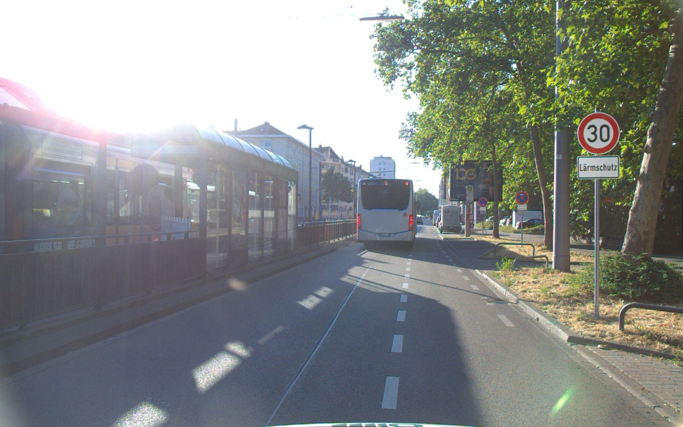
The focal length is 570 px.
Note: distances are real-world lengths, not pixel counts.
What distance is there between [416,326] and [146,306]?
3.87 m

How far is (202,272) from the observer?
36.6ft

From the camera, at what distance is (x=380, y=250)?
2485 cm

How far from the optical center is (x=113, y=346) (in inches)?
248

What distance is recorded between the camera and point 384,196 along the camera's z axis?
2506 centimetres

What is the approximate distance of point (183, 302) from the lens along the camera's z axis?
8.89 m

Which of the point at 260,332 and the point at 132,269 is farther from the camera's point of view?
the point at 132,269

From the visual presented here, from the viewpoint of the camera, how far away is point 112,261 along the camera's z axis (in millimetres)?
7845

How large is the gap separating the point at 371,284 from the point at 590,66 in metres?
6.23

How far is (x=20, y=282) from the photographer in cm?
604

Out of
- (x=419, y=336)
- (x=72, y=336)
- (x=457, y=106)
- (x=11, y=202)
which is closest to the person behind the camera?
(x=72, y=336)

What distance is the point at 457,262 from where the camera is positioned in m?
19.4

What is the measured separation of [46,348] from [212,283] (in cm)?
539

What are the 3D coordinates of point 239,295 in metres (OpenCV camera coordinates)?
(-1.98, 1.50, 10.58)

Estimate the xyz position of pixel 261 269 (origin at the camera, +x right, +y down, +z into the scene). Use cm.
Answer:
(-210, 139, 1416)

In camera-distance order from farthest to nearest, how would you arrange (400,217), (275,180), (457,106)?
(457,106) > (400,217) > (275,180)

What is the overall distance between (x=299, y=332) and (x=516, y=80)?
18.2 m

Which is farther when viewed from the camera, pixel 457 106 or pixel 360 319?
pixel 457 106

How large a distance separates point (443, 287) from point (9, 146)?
868cm

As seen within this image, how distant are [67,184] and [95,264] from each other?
4359mm

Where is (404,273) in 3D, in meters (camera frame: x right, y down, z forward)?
(1.58, 1.63, 15.63)

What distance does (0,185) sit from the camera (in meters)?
9.41

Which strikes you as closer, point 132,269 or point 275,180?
point 132,269
